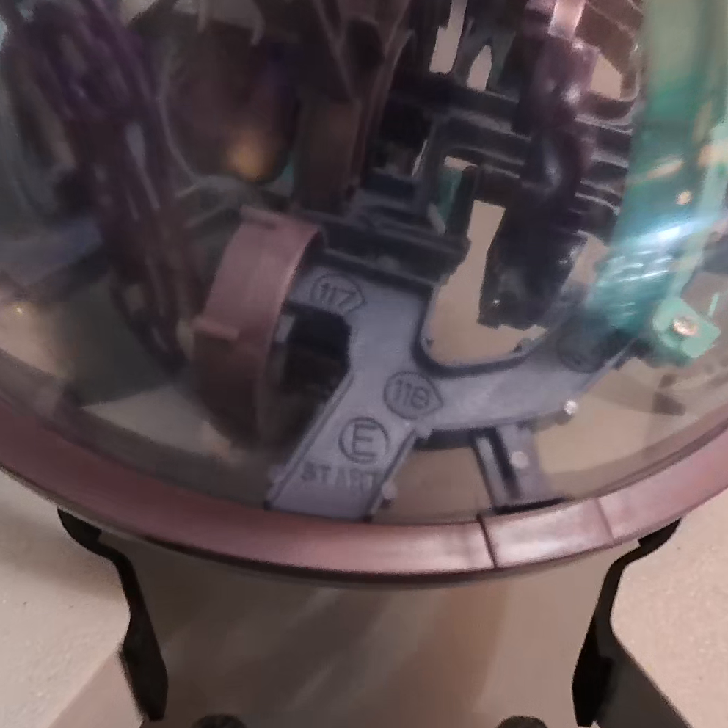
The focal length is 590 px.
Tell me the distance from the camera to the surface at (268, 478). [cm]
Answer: 6.7
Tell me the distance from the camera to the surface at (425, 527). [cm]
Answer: 6.6
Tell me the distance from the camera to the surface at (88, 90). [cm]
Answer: 5.8
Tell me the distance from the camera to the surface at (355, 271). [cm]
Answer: 6.3
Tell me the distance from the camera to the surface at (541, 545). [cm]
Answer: 6.6
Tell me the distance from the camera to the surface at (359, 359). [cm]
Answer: 6.7
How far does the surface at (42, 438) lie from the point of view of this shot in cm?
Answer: 6.7
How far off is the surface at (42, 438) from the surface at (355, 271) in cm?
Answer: 4.0
